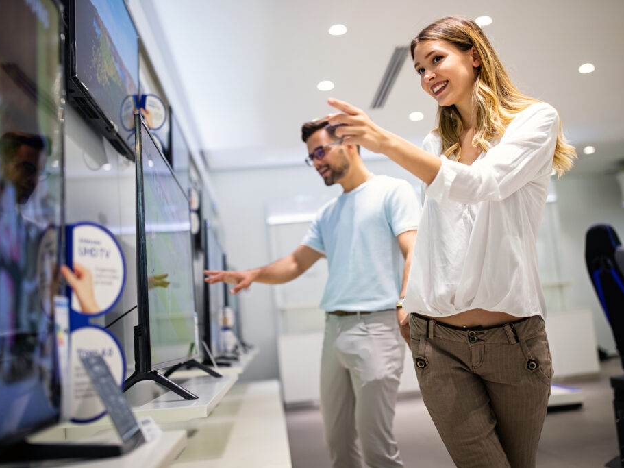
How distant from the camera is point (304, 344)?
18.9ft

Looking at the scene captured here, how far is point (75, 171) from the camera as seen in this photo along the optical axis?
63.4 inches

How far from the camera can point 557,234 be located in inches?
256

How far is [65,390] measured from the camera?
0.61 meters

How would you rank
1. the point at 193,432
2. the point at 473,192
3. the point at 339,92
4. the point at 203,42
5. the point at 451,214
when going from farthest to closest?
the point at 339,92
the point at 203,42
the point at 193,432
the point at 451,214
the point at 473,192

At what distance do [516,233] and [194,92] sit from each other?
407cm

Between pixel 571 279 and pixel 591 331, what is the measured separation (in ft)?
8.61

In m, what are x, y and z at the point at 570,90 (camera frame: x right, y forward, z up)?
(2.52, 5.09, 1.40)

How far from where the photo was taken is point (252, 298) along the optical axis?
22.6 ft

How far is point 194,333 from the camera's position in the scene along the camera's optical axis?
79.7 inches

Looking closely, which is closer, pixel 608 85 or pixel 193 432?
pixel 193 432

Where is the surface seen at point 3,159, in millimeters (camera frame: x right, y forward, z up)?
(-348, 585, 84)

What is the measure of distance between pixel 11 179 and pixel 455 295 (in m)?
0.88

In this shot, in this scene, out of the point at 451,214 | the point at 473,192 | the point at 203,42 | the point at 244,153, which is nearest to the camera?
the point at 473,192

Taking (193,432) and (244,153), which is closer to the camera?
(193,432)

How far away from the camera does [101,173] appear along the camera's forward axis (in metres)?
1.86

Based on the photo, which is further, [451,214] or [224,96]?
[224,96]

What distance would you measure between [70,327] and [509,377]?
889mm

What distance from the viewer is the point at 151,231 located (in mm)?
1350

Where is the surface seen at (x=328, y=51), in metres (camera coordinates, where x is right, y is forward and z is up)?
(0.13, 4.05, 1.42)

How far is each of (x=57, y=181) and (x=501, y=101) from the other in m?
1.00

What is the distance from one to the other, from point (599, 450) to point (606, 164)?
6216mm

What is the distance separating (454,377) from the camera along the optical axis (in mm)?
1171
